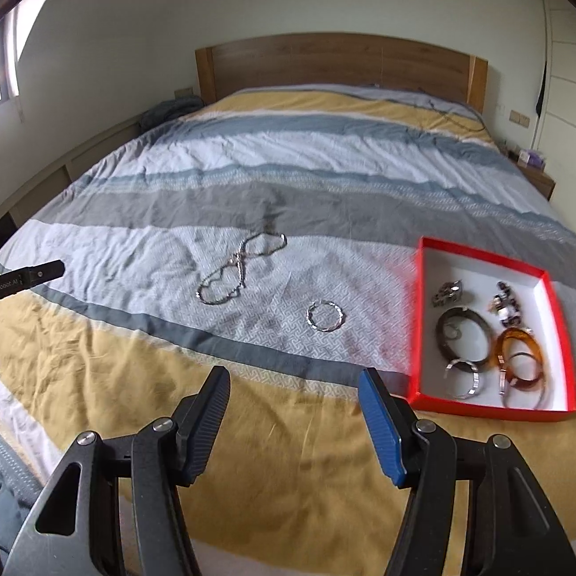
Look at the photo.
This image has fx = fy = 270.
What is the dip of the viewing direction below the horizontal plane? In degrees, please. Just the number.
47
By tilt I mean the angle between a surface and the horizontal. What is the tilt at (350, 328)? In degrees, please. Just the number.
0
